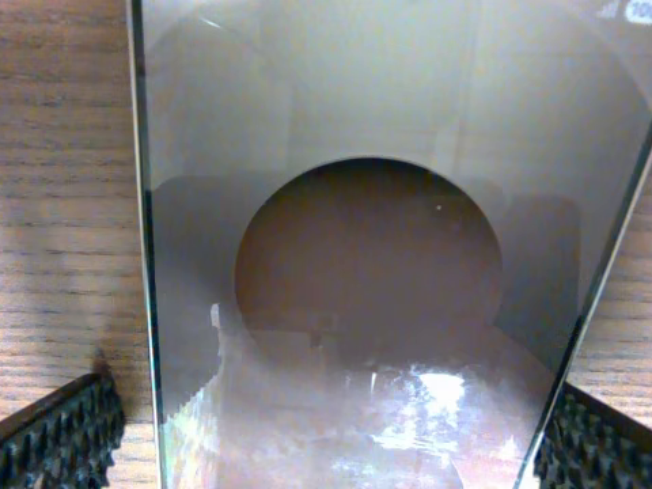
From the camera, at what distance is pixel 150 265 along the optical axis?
8.0 centimetres

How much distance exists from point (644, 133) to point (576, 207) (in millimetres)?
15

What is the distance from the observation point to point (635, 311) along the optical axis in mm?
85

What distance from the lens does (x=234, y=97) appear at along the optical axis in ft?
0.23

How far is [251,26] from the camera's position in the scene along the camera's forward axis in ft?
0.21

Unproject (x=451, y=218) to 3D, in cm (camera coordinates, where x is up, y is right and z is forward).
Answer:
(0.5, 2.2, 7.6)

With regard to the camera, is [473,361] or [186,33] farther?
[473,361]

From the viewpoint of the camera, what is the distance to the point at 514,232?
0.08 m

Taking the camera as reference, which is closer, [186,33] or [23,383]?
[186,33]

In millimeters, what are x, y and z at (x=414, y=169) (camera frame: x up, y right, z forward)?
(12, 15, 73)

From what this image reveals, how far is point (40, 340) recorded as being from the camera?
0.299 ft

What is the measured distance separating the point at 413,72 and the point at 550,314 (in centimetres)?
5.2

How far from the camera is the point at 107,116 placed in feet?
0.24

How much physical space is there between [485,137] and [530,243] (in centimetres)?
2.1

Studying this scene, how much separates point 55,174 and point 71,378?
0.04 m

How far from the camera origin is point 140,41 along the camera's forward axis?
66mm

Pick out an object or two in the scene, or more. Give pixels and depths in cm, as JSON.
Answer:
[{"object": "phone", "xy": [370, 258], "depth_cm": 7.9}]
